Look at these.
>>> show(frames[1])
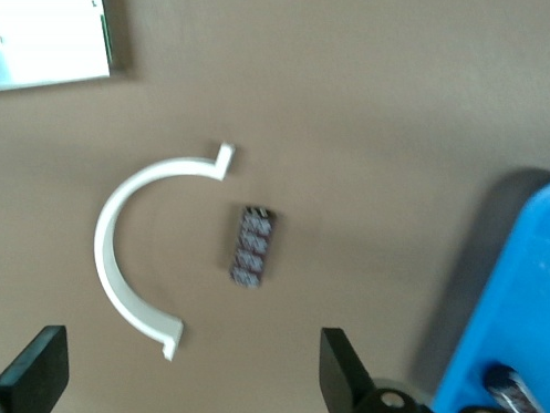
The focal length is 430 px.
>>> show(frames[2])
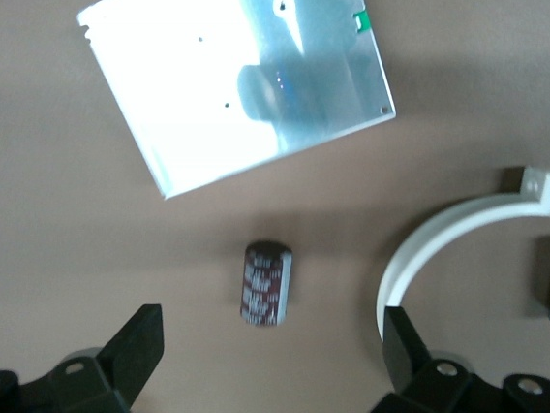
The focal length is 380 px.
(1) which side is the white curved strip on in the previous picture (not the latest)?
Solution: left
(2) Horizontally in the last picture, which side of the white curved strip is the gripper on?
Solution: left
